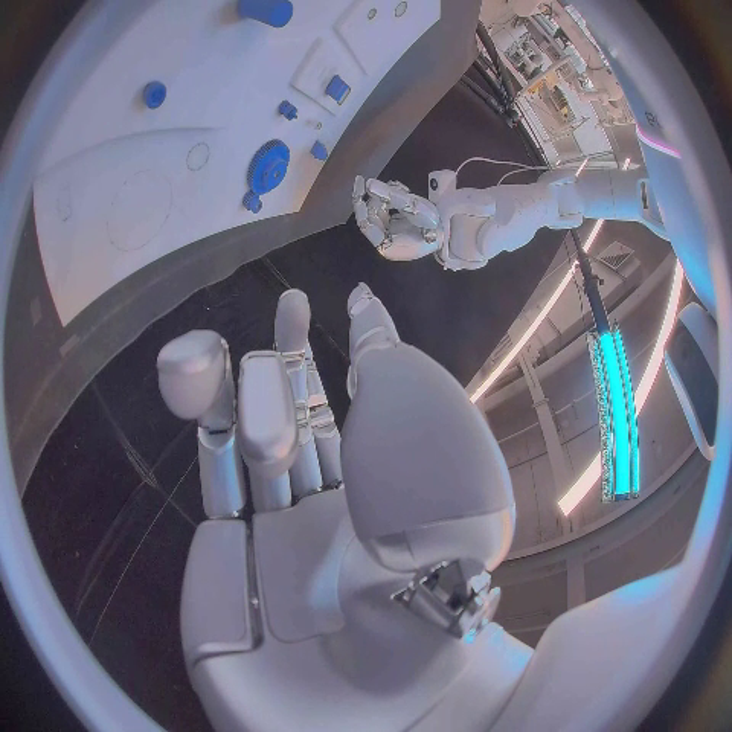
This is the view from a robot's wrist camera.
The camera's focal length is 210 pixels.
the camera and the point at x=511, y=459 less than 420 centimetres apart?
yes
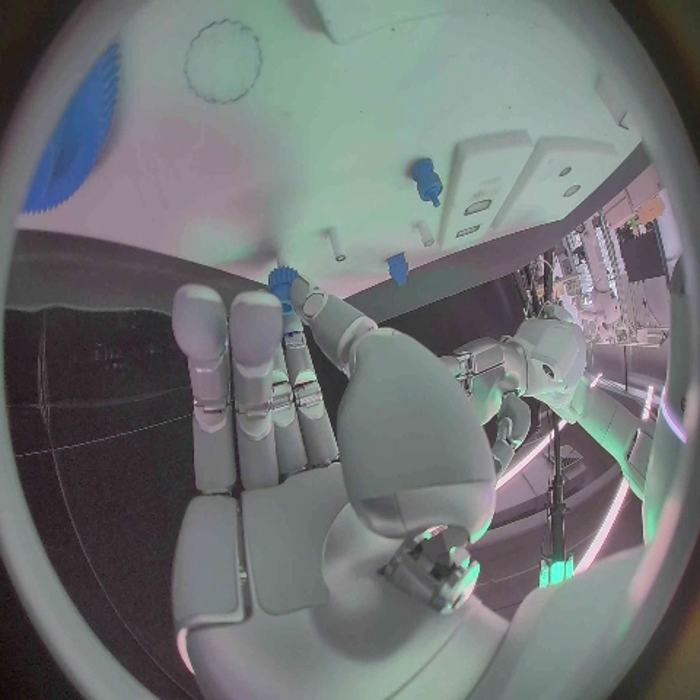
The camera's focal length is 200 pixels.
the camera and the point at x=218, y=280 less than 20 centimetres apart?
yes
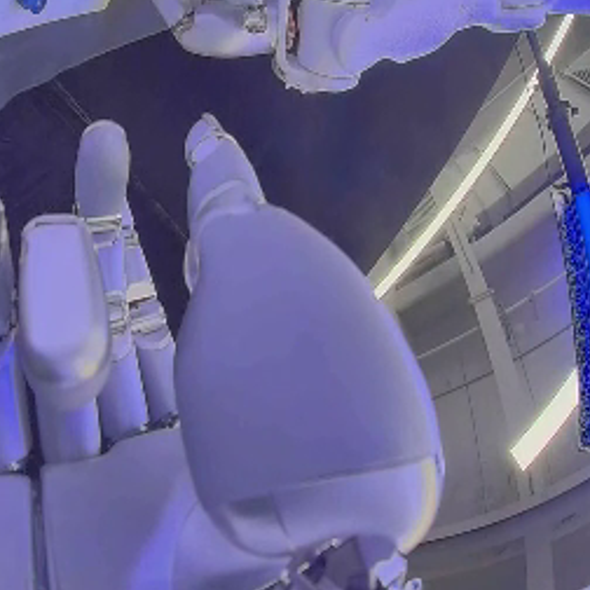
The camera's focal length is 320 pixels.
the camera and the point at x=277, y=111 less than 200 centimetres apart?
yes
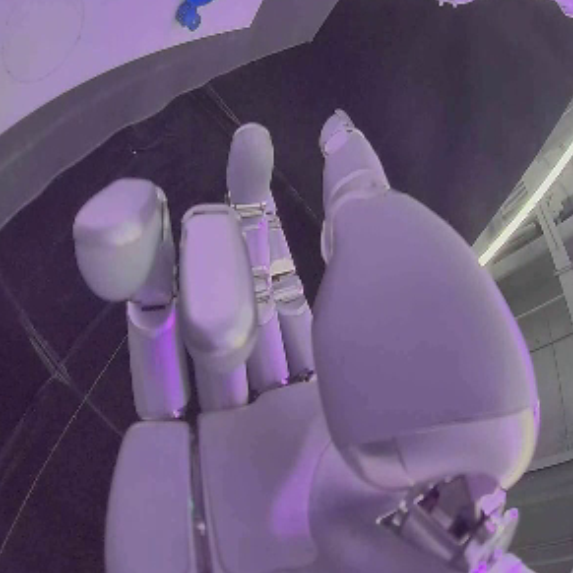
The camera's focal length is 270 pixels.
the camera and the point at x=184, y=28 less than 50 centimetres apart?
yes
